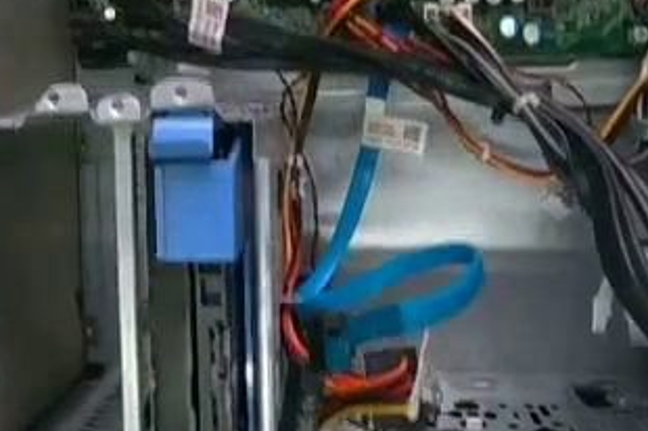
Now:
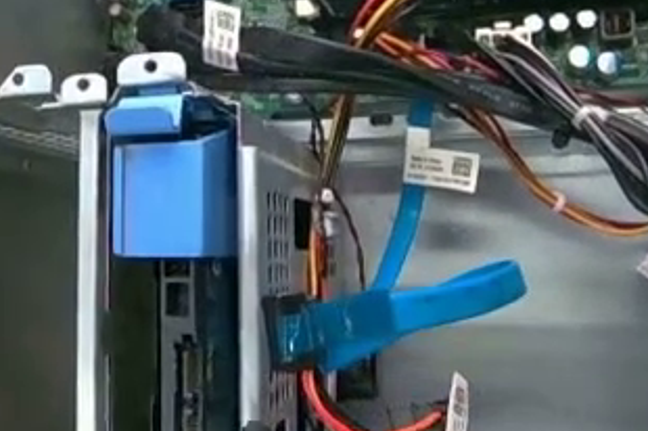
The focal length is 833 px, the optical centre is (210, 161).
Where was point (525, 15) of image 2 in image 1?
out of view
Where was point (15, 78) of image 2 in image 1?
[51, 96]
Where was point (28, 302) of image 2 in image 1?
[27, 258]
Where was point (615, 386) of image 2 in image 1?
[518, 297]
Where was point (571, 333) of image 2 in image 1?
[485, 256]
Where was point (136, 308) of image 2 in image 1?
[173, 298]
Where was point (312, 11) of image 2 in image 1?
out of view
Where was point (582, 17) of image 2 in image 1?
out of view
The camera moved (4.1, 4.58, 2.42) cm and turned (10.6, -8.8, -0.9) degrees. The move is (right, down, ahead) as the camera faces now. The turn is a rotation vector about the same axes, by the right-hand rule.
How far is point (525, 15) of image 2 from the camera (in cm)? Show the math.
Same point in image 1: out of view, so can't triangulate
Depth by eye ≈ 30.2 cm
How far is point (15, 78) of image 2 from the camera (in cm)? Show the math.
Same point in image 1: (51, 96)
Lens distortion: small
Corrected for the turn = (51, 96) rotated by (-10.6, 8.8, 0.9) degrees = (181, 249)
Parallax in y = 249 - 78 = 171 px
Pixels from centre = 249 - 161 = 88 px
Depth = (focal length * move down - pixels from centre * move ahead) / parallax = (833 * 4.58 - 88 * 2.42) / 171 = (3815.14 - 212.96) / 171 = 3602.18 / 171 = 21.1 cm
